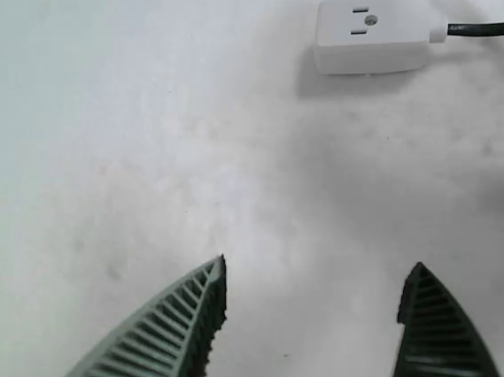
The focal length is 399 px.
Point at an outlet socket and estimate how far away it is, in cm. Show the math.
Position in the image: (373, 34)
Opposite edges: (315, 36), (447, 33)
Size in pixels = √((447 - 315)² + (36 - 33)²) = 132 px
Real size ≈ 5.6 cm
Distance from the camera = focal length × real size / size in pixels = 399 × 5.6 / 132 = 16.9 cm
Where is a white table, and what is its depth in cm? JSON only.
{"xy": [98, 117], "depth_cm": 23.7}
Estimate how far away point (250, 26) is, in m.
0.23
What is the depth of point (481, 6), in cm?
18.7
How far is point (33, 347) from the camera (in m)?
0.20
